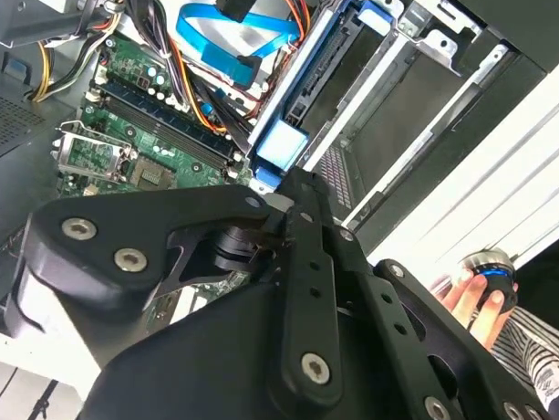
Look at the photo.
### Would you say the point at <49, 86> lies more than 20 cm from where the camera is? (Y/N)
Y

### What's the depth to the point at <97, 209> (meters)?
0.081 m from the camera.

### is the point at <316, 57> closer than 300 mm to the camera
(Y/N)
Y

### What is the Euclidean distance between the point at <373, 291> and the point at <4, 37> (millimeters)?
Around 239 mm.

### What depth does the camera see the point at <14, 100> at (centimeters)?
Somewhere near 33.1 cm.

